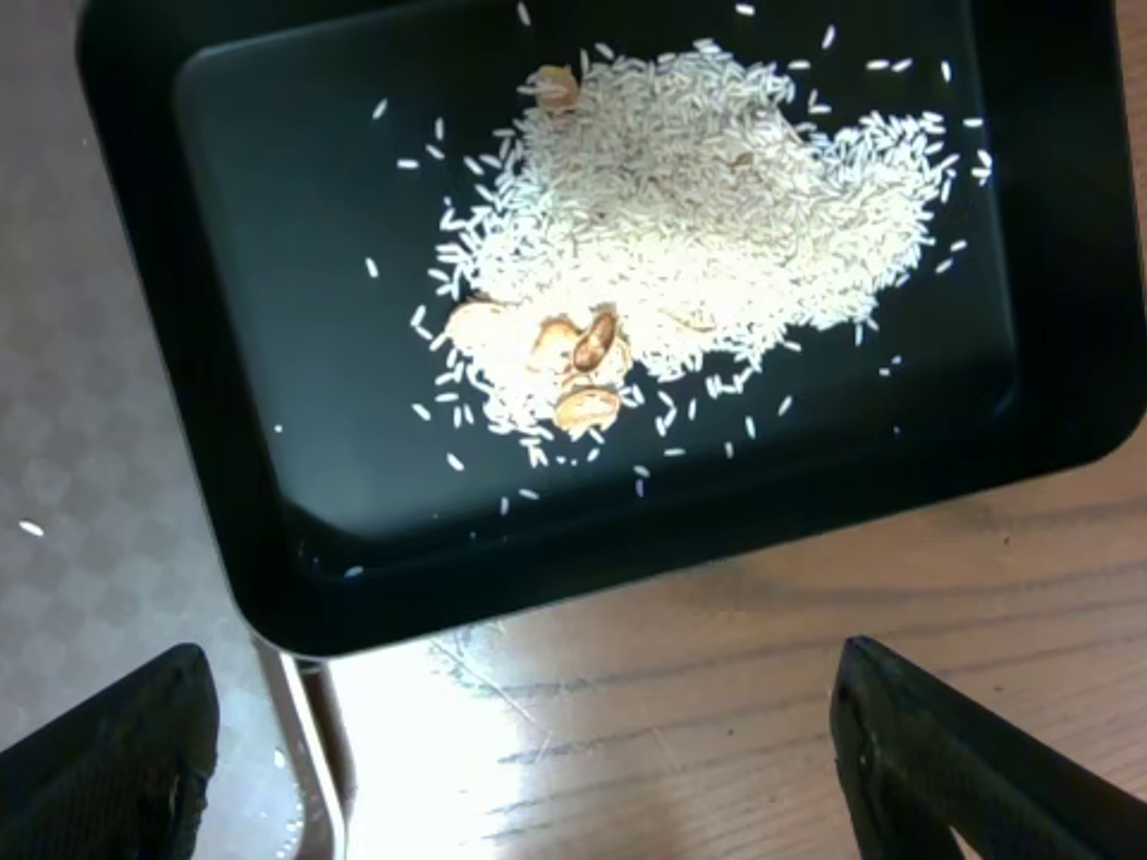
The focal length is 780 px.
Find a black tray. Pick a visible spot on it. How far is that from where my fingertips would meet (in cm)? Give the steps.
Where the fingertips would meet: at (507, 711), depth: about 9.5 cm
Black tray: at (302, 285), depth: about 23.8 cm
Forward = object depth - fingertip depth = 23.8 - 9.5 = 14.3 cm
Right of the fingertips: about -6.3 cm
Down from the fingertips: about -7.8 cm
Straight-line distance = sqrt(forward^2 + right^2 + down^2) = sqrt(14.3^2 + (-6.3)^2 + (-7.8)^2) = 17.5 cm
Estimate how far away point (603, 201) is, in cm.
23.6
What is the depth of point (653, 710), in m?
0.269
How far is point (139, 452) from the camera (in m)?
0.239
